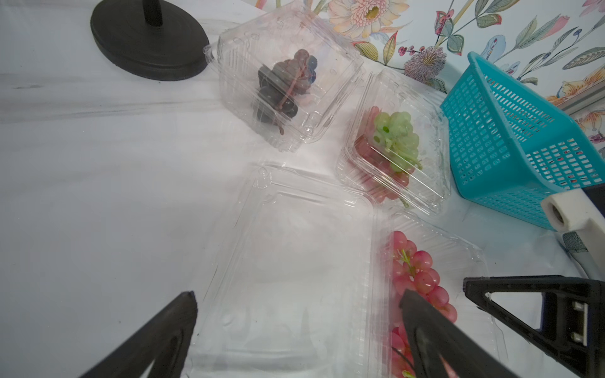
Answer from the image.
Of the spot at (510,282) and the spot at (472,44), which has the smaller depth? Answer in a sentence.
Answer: Of the two, the spot at (510,282) and the spot at (472,44), the one nearest the camera is the spot at (510,282).
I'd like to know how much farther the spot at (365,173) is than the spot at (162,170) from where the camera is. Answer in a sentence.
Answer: Taking the spot at (162,170) as the reference, the spot at (365,173) is farther away by 0.064 m.
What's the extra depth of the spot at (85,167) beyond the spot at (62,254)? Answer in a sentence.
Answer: The front-to-back separation from the spot at (62,254) back to the spot at (85,167) is 0.025 m.
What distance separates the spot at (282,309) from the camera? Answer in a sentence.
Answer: The spot at (282,309) sits 0.182 m from the camera.
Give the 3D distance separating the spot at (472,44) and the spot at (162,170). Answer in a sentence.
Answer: The real-world distance between the spot at (472,44) and the spot at (162,170) is approximately 0.594 m.
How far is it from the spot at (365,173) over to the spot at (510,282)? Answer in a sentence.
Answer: Measured in 3D, the distance from the spot at (365,173) to the spot at (510,282) is 0.156 m.
